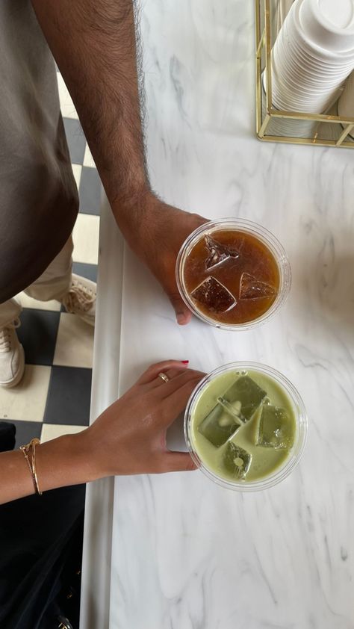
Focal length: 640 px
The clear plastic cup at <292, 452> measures 10 centimetres across.
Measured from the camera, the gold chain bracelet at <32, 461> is 55 centimetres away.
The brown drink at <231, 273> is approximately 9 centimetres in width.
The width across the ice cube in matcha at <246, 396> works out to 3 centimetres.
